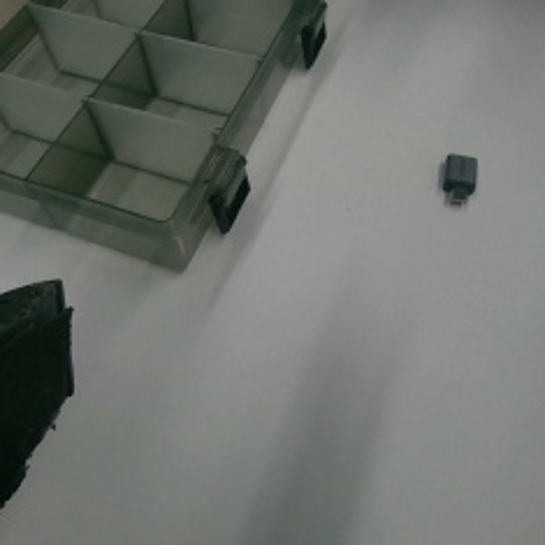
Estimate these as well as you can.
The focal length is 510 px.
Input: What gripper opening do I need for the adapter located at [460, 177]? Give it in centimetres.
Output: about 1.7 cm
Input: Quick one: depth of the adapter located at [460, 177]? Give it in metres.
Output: about 0.238 m
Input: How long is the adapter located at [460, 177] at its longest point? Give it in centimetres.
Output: about 2.5 cm
